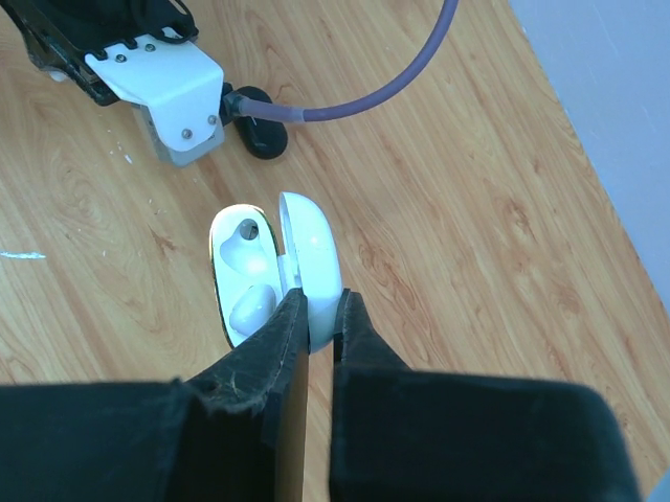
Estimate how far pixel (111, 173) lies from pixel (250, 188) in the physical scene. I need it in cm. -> 11.2
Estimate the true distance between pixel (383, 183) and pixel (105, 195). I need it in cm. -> 25.1
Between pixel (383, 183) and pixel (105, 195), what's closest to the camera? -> pixel (105, 195)
